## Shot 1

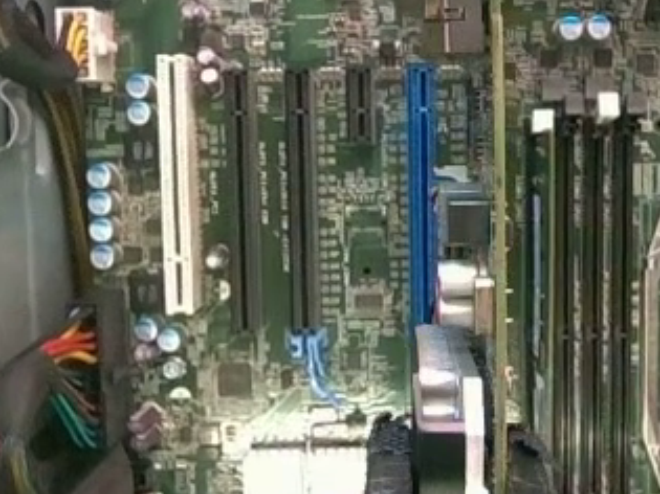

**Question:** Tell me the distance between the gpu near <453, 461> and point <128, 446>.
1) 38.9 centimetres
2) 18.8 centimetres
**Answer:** 2

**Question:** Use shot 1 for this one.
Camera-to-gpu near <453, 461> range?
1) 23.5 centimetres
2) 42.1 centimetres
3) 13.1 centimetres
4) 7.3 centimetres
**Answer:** 3

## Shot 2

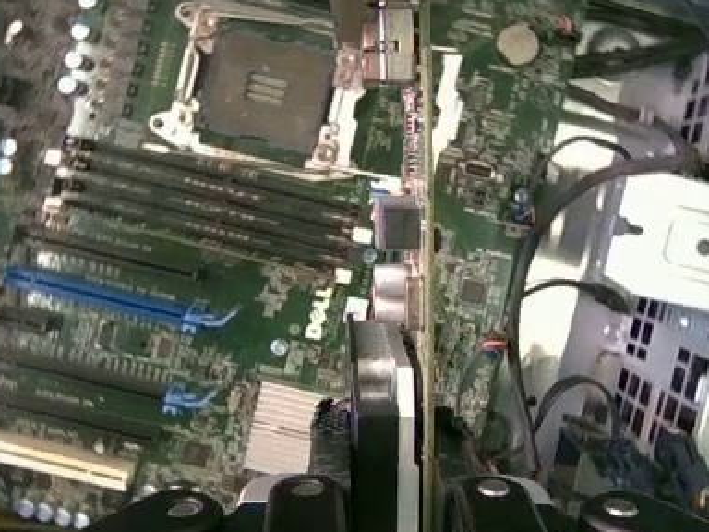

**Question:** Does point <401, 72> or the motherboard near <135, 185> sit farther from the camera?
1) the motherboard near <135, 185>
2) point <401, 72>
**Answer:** 1

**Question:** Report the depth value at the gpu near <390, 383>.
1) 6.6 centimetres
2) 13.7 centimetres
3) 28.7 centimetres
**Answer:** 2

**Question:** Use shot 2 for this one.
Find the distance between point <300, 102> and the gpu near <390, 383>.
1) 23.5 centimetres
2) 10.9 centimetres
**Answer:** 1

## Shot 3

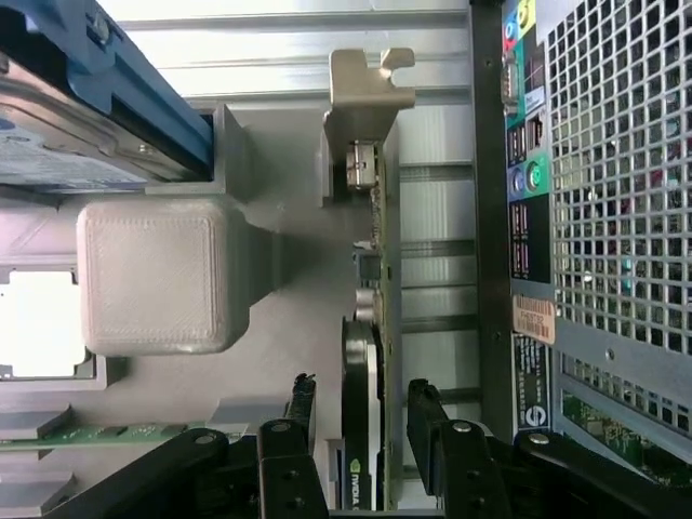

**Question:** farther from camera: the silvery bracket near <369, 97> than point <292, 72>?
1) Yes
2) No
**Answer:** 2

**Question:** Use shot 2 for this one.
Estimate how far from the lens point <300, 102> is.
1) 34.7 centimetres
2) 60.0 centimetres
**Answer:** 1

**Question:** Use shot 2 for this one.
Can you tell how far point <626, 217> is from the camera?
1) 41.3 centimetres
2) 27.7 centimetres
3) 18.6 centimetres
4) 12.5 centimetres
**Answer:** 2

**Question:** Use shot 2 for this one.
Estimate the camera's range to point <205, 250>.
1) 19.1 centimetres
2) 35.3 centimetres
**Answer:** 2

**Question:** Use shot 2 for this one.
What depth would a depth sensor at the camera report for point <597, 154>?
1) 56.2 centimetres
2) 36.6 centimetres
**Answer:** 2

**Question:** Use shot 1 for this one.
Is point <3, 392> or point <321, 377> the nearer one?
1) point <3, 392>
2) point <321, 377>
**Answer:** 1

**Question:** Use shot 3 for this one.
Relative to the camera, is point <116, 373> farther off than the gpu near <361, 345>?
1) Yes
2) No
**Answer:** 1

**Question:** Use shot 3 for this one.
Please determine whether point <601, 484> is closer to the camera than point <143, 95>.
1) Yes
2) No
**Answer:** 1

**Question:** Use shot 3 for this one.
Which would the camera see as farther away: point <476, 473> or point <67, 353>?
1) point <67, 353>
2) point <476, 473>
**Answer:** 1

